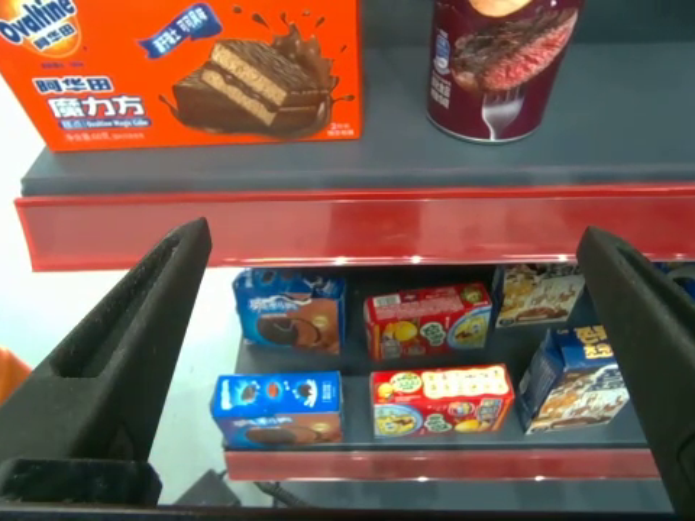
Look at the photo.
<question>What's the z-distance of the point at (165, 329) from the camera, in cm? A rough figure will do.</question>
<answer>About 10 centimetres.</answer>
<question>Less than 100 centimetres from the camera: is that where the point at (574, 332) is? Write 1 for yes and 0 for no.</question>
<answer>1</answer>
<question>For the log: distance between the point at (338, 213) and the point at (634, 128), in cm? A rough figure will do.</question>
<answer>Best guess: 17 centimetres.</answer>
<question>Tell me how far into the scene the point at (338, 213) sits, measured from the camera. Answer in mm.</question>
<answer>Maybe 238 millimetres.</answer>
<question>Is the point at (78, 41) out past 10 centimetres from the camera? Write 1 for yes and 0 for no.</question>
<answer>1</answer>
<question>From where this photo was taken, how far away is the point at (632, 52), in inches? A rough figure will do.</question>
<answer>I'd estimate 12 inches.</answer>
